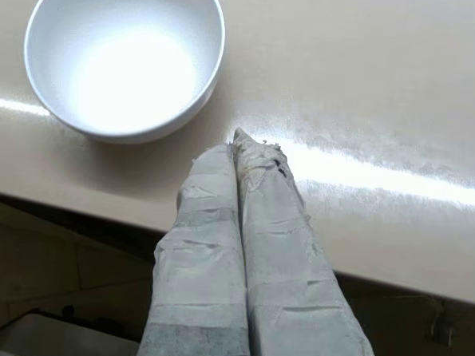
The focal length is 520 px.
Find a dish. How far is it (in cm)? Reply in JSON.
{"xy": [125, 33], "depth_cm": 33.5}
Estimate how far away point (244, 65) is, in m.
0.35
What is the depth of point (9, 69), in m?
0.36
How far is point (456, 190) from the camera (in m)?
0.31
